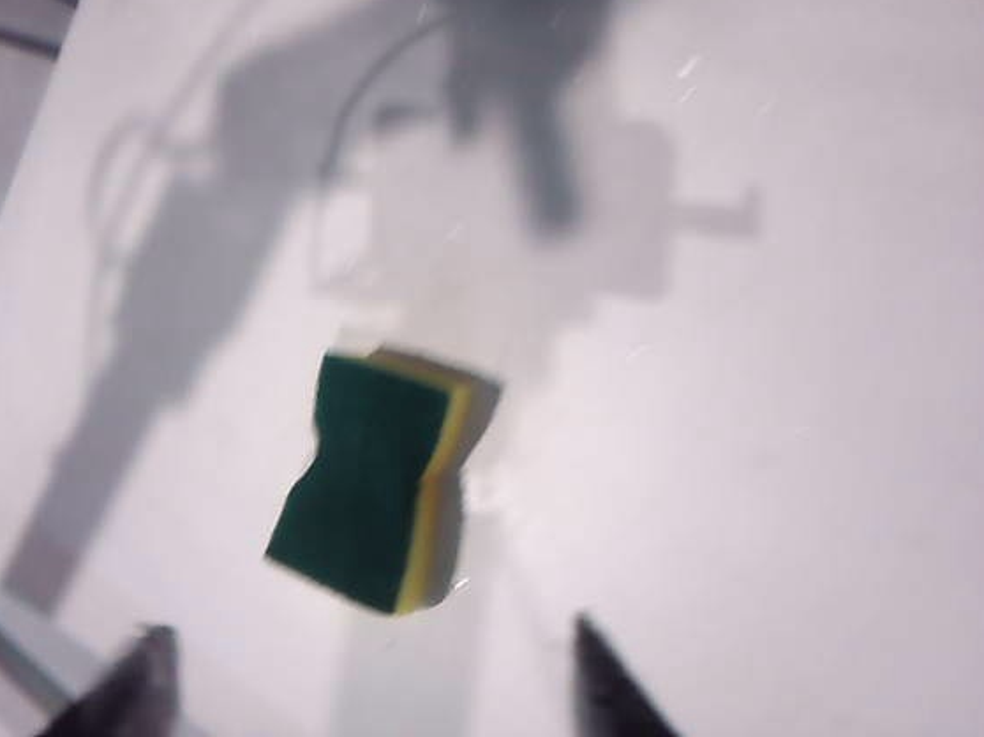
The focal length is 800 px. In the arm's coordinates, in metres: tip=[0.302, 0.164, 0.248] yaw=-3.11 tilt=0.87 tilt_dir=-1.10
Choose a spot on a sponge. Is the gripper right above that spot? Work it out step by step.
Sponge: at (376, 483)
Spot straight below the gripper: (721, 533)
Offset right in the image ≈ -0.138 m
Offset up in the image ≈ 0.015 m
Image right, in the arm's axes = (cos(yaw), sin(yaw)) = (cos(-3.11), sin(-3.11)) = (-1.000, -0.032)
Image up, in the arm's axes = (-sin(yaw), cos(yaw)) = (0.032, -1.000)
Move = offset right * image right + offset up * image up = -0.138 * (-1.000, -0.032) + 0.015 * (0.032, -1.000) = (0.138, -0.011) m
Goal = tip + move = (0.302, 0.164) + (0.138, -0.011) = (0.440, 0.153) m
Distance to move = sqrt(0.138^2 + (-0.011)^2) = 0.138 m
Lined up (within 0.02 m)? 0.138 >= 0.02, so no
